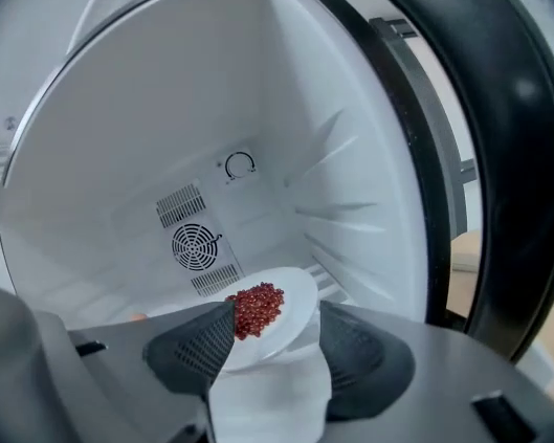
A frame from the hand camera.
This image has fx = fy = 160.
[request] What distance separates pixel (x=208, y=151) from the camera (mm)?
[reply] ~226 mm
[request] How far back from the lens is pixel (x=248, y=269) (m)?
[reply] ~0.259 m
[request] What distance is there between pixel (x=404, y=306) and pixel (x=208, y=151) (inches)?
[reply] ~11.2 in
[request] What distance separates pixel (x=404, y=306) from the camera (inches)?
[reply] ~2.5 in
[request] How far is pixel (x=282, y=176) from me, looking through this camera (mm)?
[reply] ~212 mm
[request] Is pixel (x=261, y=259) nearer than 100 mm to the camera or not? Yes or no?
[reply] no
